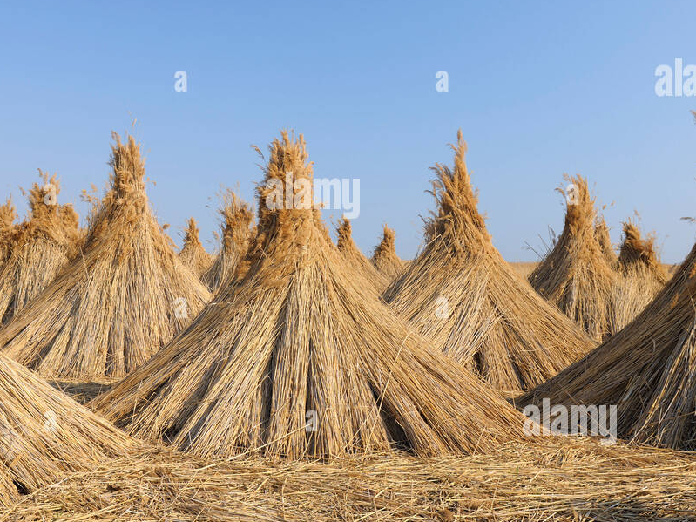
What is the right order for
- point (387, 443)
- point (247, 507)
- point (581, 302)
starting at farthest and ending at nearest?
point (581, 302) → point (387, 443) → point (247, 507)

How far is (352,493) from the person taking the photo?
13.5 ft

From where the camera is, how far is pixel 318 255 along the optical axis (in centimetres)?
571

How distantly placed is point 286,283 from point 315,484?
5.98ft

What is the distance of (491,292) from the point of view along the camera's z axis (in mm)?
8000

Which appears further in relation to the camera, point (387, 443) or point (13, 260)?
point (13, 260)

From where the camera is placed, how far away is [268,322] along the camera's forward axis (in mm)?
5421

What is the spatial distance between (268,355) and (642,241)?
10.5 metres

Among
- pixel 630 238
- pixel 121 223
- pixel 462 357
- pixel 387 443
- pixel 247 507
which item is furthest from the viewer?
pixel 630 238

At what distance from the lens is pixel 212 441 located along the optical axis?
15.8 feet

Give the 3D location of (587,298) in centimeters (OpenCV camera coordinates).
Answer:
(404, 63, 1125)

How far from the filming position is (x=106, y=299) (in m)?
9.08

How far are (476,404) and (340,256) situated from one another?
72.4 inches

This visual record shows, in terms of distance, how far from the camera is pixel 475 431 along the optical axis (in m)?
5.19

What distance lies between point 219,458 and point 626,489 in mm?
2722

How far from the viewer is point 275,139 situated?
19.4 ft

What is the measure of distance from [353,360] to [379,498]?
142cm

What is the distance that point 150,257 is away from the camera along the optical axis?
9.59m

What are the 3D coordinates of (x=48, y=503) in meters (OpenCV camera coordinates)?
(-1.72, 1.39, 3.68)

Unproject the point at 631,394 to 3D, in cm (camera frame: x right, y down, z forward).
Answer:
(245, 115, 580)

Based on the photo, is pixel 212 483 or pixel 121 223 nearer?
pixel 212 483

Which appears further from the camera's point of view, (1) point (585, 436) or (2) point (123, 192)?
(2) point (123, 192)

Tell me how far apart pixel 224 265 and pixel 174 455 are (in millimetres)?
12206
